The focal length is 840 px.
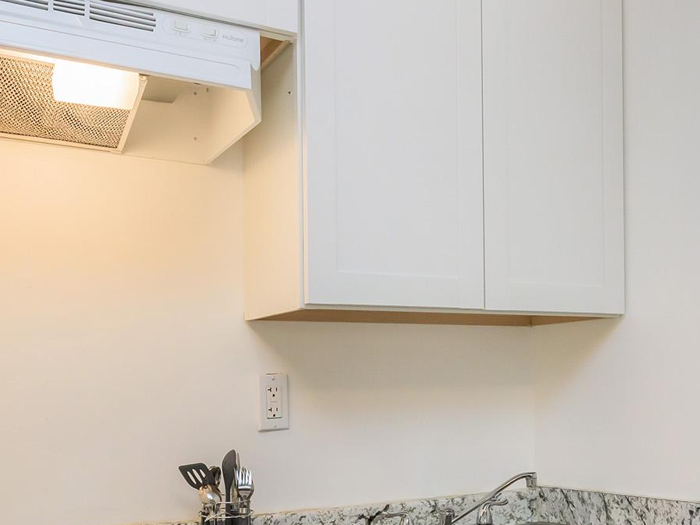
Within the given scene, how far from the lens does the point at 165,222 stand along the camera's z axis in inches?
70.5

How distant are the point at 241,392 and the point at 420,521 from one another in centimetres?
52

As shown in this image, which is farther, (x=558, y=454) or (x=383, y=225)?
(x=558, y=454)

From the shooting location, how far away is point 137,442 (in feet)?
5.57

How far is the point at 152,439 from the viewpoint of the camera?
67.3 inches

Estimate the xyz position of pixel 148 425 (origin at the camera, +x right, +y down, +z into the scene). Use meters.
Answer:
(-0.39, 0.33, 1.71)

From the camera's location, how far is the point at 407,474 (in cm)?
196

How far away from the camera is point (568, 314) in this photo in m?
1.81

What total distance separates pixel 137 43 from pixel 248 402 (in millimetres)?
744

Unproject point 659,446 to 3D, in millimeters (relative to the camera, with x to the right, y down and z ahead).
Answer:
(672, 397, 1703)

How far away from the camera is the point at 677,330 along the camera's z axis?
1.70 m

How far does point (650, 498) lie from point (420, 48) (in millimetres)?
1046

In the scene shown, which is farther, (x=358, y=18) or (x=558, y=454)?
(x=558, y=454)

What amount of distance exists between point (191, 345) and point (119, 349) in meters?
0.14

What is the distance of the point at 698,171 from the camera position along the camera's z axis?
1.69 m

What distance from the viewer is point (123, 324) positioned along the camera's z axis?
1722 mm

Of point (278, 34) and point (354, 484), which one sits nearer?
point (278, 34)

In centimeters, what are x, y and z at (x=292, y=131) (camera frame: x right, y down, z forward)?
(-9, -23, 161)

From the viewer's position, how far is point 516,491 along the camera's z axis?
2054 mm

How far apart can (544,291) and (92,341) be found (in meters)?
0.90

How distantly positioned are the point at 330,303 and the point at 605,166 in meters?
0.74
